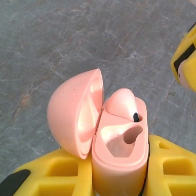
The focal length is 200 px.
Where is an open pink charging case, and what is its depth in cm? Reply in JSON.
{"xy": [118, 158], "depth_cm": 6.5}
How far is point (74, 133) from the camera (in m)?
0.06
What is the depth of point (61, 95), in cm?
7.2
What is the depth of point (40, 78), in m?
0.29
